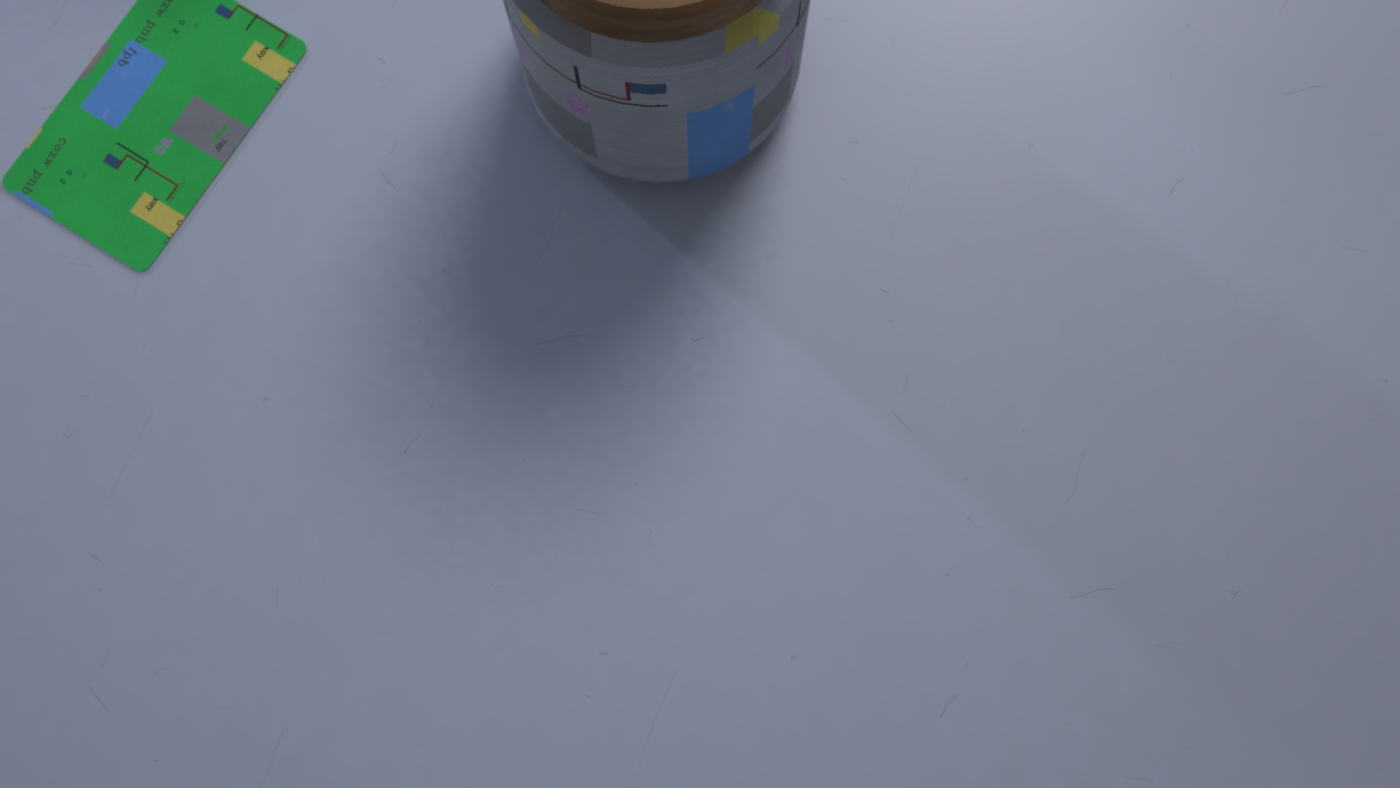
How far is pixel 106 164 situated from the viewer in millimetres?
433

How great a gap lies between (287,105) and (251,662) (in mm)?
166

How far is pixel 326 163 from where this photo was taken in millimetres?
434

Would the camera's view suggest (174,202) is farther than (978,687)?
Yes

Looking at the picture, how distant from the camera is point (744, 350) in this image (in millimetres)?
421

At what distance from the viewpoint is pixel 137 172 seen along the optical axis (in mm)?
432

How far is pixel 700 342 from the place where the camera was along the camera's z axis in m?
0.422

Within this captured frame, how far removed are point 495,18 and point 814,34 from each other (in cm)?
9.8

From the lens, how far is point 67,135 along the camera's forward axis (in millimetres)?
435

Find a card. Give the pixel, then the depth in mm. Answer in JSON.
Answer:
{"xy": [153, 122], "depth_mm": 436}

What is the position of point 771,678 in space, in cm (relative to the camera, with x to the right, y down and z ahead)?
(2.0, 7.9, 40.1)

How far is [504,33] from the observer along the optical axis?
0.442 metres

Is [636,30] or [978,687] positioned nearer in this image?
[636,30]

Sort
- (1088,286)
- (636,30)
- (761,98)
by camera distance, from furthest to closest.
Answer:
(1088,286) > (761,98) > (636,30)

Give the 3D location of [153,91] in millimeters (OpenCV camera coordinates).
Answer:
(-166, -92, 438)

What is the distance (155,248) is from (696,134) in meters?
0.166

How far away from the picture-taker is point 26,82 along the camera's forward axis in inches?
17.29

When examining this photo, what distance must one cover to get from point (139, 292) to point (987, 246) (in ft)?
0.824
